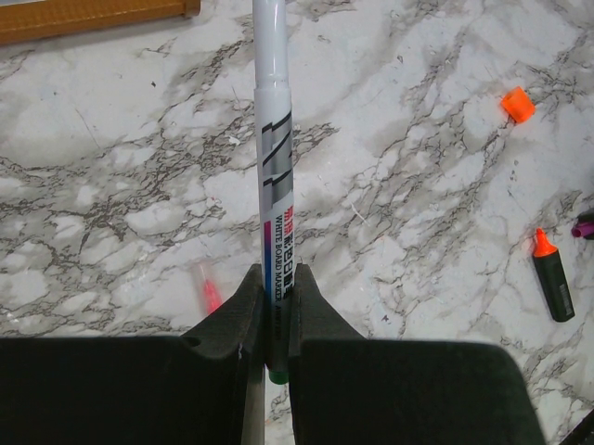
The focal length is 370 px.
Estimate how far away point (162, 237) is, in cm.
26.1
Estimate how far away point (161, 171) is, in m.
0.27
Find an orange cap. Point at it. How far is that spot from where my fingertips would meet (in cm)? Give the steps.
Where the fingertips would meet: at (283, 273), depth ≈ 14.9 cm
Orange cap: at (516, 102), depth ≈ 37.3 cm
Ahead = object depth − fingertip depth = 37.3 − 14.9 = 22.4 cm
Right of the fingertips ≈ 23.1 cm
Down from the fingertips ≈ -14.8 cm
Straight-line distance = √(ahead² + right² + down²) = √(22.4² + 23.1² + (-14.8)²) = 35.4 cm
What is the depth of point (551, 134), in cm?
40.4
